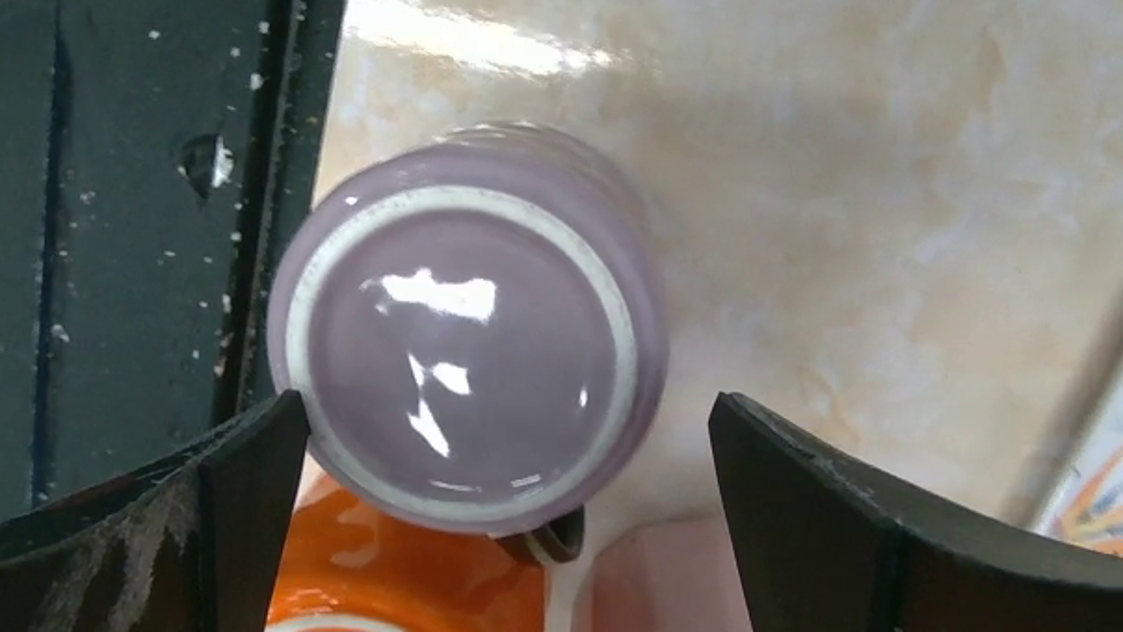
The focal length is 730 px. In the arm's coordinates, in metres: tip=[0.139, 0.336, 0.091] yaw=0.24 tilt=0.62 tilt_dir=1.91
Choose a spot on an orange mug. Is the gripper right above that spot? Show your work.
Orange mug: at (406, 629)
Where the gripper would land: (509, 413)
Gap right in the image ≈ -0.023 m
Gap up in the image ≈ -0.053 m
Image right, in the arm's axes = (cos(yaw), sin(yaw)) = (cos(0.24), sin(0.24)) = (0.971, 0.238)
Image up, in the arm's axes = (-sin(yaw), cos(yaw)) = (-0.238, 0.971)
Move = gap right × image right + gap up × image up = -0.023 × (0.971, 0.238) + (-0.053) × (-0.238, 0.971) = (-0.010, -0.057) m
New position = tip + move = (0.139, 0.336) + (-0.010, -0.057) = (0.129, 0.279) m
Distance to move = √((-0.010)² + (-0.057)²) = 0.058 m
Lined up (within 0.02 m)? 0.058 ≥ 0.02, so no
